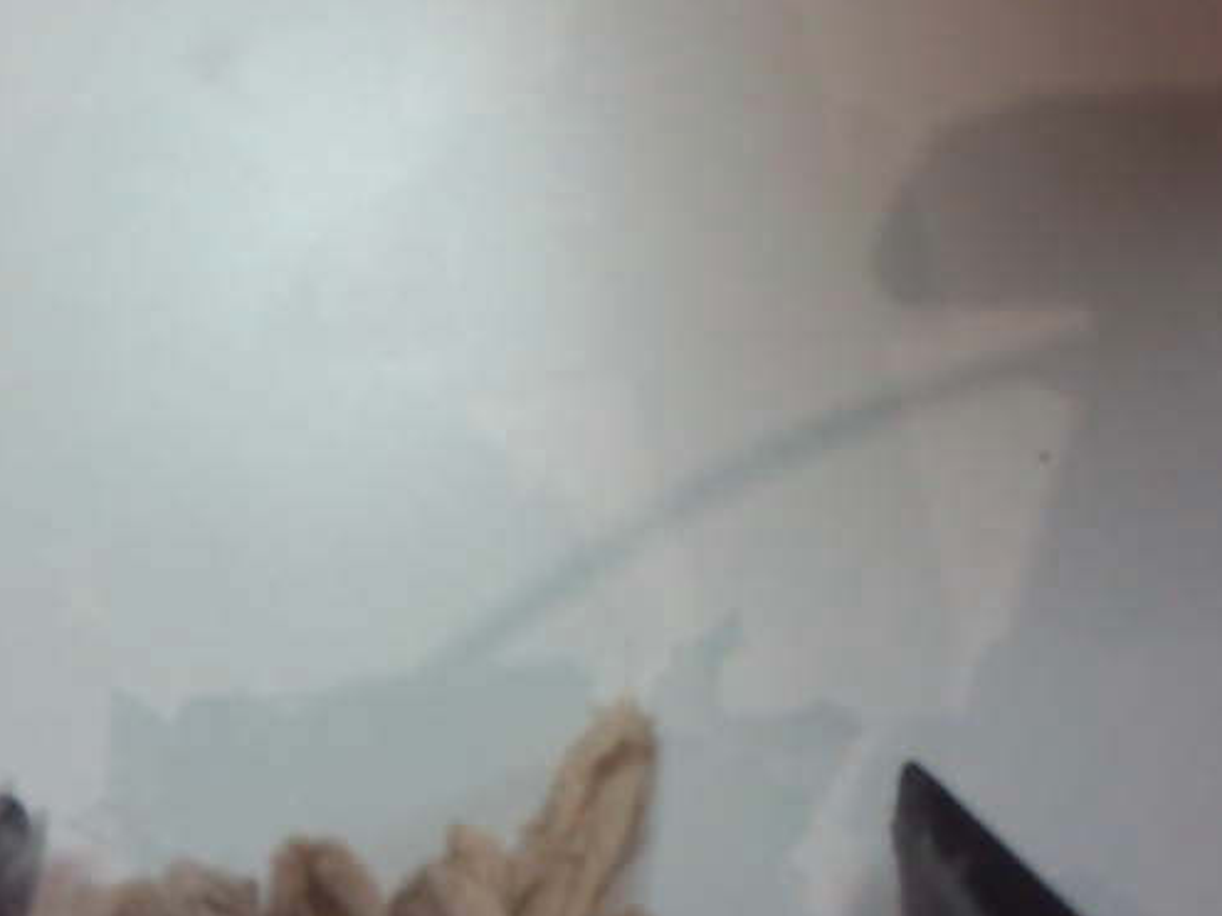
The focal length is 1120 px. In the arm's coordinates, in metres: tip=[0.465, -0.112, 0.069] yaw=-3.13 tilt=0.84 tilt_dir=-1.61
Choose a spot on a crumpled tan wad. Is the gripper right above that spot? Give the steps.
Crumpled tan wad: pixel (475, 875)
Going straight down, the gripper lands at: (463, 808)
Gap right in the image ≈ 0.002 m
Gap up in the image ≈ -0.006 m
Image right, in the arm's axes = (cos(yaw), sin(yaw)) = (cos(-3.13), sin(-3.13)) = (-1.000, -0.012)
Image up, in the arm's axes = (-sin(yaw), cos(yaw)) = (0.012, -1.000)
Move = gap right · image right + gap up · image up = 0.002 · (-1.000, -0.012) + (-0.006) · (0.012, -1.000) = (-0.002, 0.006) m
Target = tip + move = (0.465, -0.112) + (-0.002, 0.006) = (0.463, -0.106) m
Distance to move = √((-0.002)² + 0.006²) = 0.006 m
Lined up (within 0.02 m)? 0.006 < 0.02, so yes
